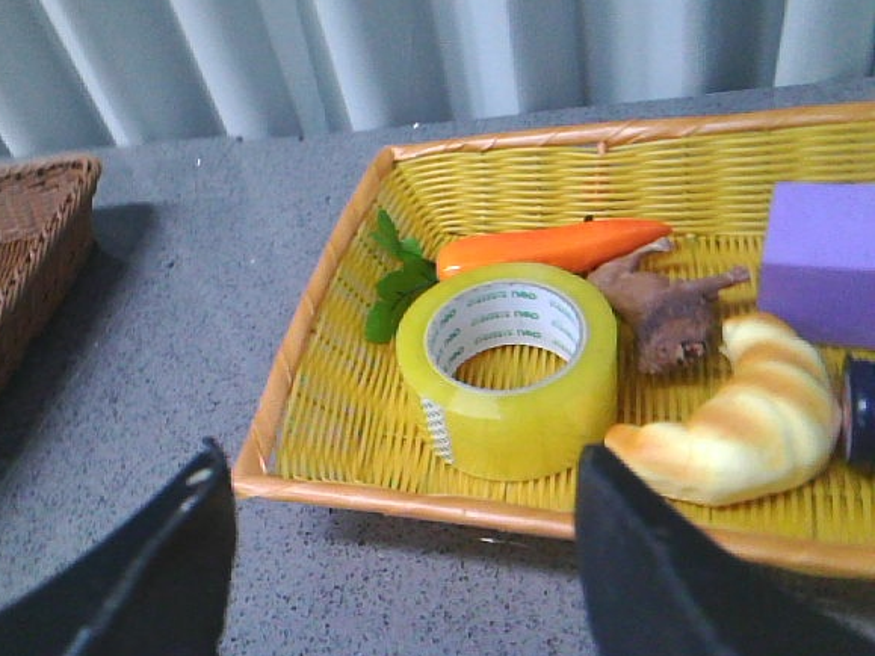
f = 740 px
(1) To end up at the purple block near (819, 245), should the yellow basket near (336, 439) be nudged left or right?
1) right
2) left
Solution: 1
(2) How should the gripper move laterally to line up with the tape near (520, 434): to the right or to the left?
1) left
2) right
Solution: 2
(3) Which way does the yellow basket near (336, 439) have to go in the picture to reach the purple block near (819, 245)? Up or down?
1) down
2) up
Solution: 2
